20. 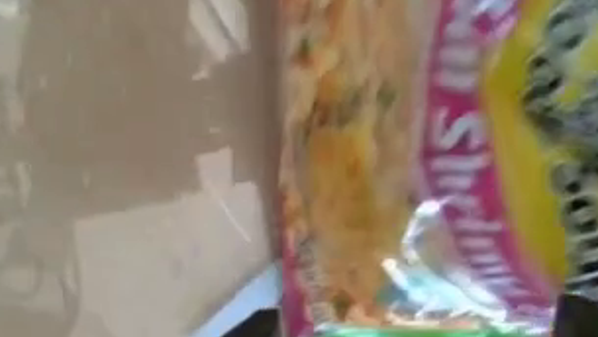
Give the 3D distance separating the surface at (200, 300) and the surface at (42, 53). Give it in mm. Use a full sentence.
The segment joining the surface at (200, 300) and the surface at (42, 53) has a length of 67 millimetres.
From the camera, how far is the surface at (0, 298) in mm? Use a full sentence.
The camera is separated from the surface at (0, 298) by 147 millimetres.
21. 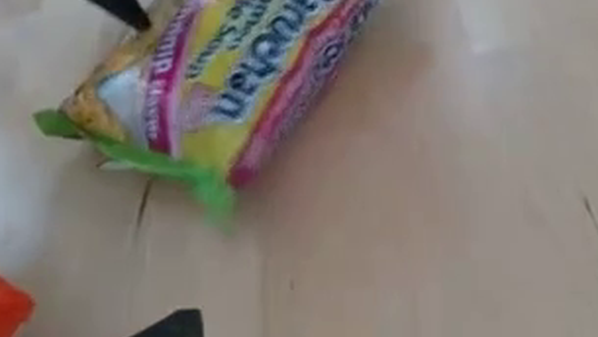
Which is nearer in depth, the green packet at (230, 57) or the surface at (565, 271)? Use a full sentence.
Of the surface at (565, 271) and the green packet at (230, 57), the one nearer the lens is the surface at (565, 271).
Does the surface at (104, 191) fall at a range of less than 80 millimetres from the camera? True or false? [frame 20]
False.
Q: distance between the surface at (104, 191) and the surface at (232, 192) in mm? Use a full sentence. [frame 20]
The distance from the surface at (104, 191) to the surface at (232, 192) is 29 millimetres.
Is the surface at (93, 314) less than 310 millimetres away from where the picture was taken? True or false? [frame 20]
True.
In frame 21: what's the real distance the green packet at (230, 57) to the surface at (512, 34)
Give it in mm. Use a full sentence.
A string stretched from the green packet at (230, 57) to the surface at (512, 34) would measure 113 millimetres.
